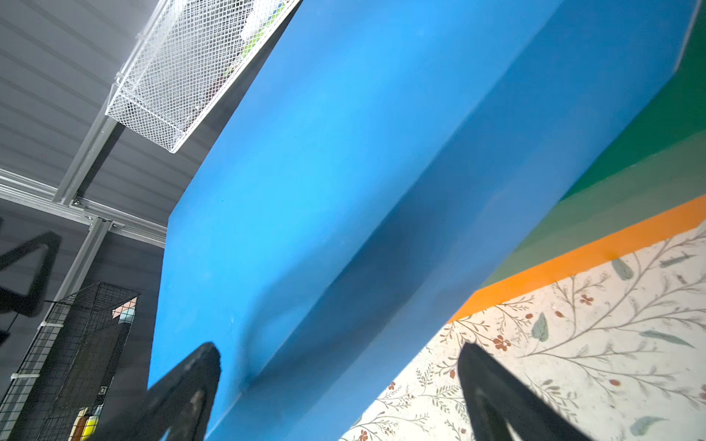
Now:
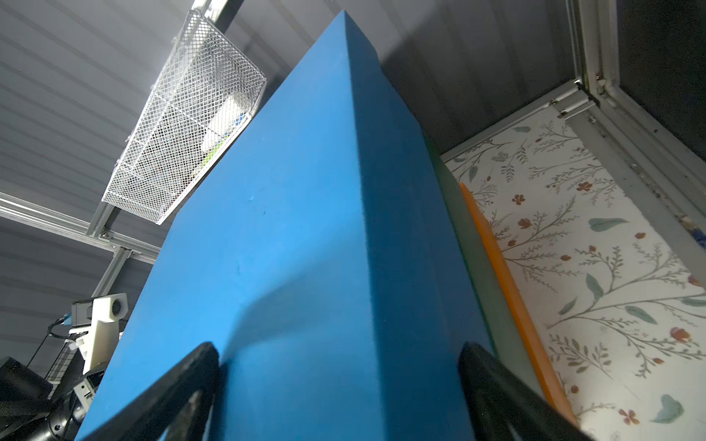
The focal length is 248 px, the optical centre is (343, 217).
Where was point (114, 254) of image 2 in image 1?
[90, 226]
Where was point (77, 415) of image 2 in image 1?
hidden
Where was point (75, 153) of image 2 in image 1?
[52, 76]
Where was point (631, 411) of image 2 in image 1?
out of view
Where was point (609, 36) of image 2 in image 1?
out of view
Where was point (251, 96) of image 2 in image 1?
out of view
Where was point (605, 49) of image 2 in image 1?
out of view
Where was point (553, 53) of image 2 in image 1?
out of view
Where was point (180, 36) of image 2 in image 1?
out of view
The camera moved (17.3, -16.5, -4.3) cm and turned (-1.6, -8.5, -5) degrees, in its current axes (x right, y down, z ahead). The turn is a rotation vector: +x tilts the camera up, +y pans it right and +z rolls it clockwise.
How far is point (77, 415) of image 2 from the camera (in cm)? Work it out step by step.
In image 1: hidden, so can't triangulate
Depth by eye: about 29.6 cm
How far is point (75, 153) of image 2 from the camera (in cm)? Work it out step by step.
In image 1: (52, 76)
Lens distortion: small, but non-square pixels can throw off triangulation
Depth by eye: about 57.0 cm
